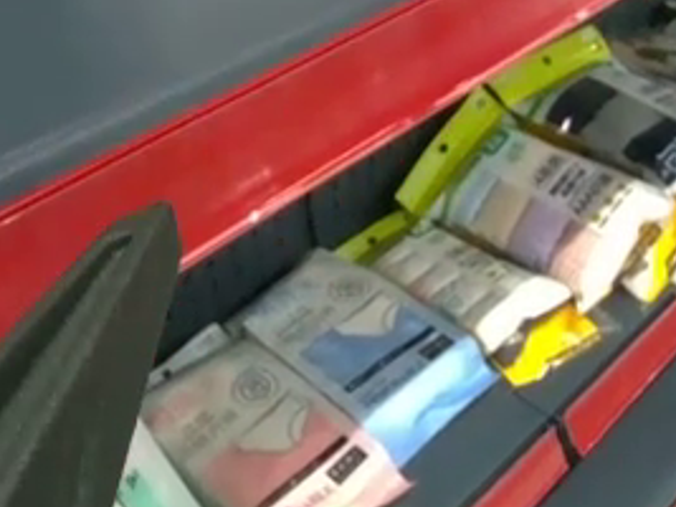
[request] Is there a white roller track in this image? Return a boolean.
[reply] False
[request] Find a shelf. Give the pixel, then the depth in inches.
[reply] column 137, row 24, 11.4in
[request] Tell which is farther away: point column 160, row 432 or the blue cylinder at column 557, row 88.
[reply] I can't find the blue cylinder in this picture.
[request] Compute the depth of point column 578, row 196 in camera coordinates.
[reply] I'd estimate 29.2in.
